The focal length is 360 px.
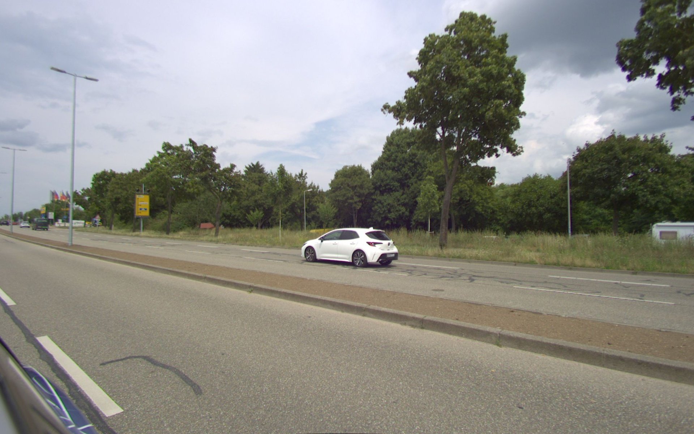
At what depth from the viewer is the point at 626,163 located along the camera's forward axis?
1052 inches

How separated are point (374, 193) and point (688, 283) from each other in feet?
125

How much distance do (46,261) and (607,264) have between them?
70.9 ft

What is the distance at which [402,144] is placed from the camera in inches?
1850

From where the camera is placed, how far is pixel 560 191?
33.2 meters

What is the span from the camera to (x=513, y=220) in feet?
127

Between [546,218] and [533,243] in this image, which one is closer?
[533,243]

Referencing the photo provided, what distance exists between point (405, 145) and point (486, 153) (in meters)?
29.8

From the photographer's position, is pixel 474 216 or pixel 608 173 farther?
pixel 474 216

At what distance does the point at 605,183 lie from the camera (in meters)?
31.2

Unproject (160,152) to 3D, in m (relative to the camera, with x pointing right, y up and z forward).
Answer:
(-21.68, 7.36, 43.11)

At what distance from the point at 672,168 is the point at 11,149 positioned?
6817cm

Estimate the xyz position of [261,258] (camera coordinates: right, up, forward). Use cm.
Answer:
(-354, -184, 1591)

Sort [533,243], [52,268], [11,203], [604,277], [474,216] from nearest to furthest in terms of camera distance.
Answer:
1. [604,277]
2. [52,268]
3. [533,243]
4. [474,216]
5. [11,203]

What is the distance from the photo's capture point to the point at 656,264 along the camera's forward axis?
41.8 feet

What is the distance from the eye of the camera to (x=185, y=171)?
114 ft

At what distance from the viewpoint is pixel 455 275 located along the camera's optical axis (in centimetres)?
1055

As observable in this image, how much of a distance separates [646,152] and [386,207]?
25.3 m

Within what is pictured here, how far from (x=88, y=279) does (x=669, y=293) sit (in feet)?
45.5

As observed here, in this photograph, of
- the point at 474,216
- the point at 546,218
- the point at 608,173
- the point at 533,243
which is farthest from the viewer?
the point at 474,216

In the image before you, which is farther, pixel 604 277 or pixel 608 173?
pixel 608 173

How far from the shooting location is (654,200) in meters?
26.9

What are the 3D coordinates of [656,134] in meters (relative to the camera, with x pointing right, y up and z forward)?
(26.20, 6.54, 29.97)
